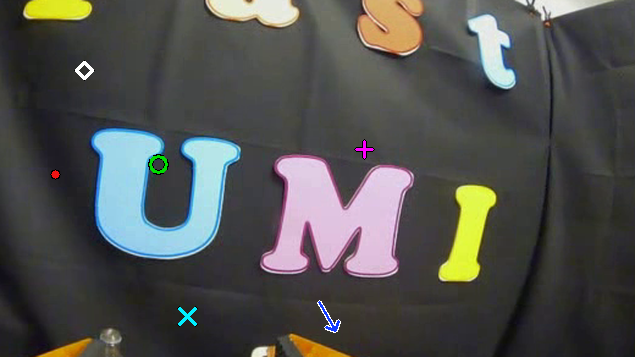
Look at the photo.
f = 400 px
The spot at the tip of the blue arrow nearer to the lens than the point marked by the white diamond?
Nope.
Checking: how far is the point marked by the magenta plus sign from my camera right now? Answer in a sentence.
The camera sees the point marked by the magenta plus sign at a depth of 945 millimetres.
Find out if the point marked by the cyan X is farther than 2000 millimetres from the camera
Nope.
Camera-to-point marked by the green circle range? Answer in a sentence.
In this image, the depth of the point marked by the green circle is roughly 781 millimetres.
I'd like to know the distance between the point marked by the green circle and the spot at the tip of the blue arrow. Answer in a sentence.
The spot at the tip of the blue arrow lies at a distance from the point marked by the green circle of about 609 millimetres.
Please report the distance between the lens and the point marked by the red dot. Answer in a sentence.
The camera is separated from the point marked by the red dot by 695 millimetres.
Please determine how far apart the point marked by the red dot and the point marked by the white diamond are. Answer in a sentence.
The point marked by the red dot and the point marked by the white diamond sit about 281 millimetres from each other.
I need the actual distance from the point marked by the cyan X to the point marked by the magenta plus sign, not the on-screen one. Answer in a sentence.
As the crow flies, the point marked by the cyan X to the point marked by the magenta plus sign is 596 millimetres.
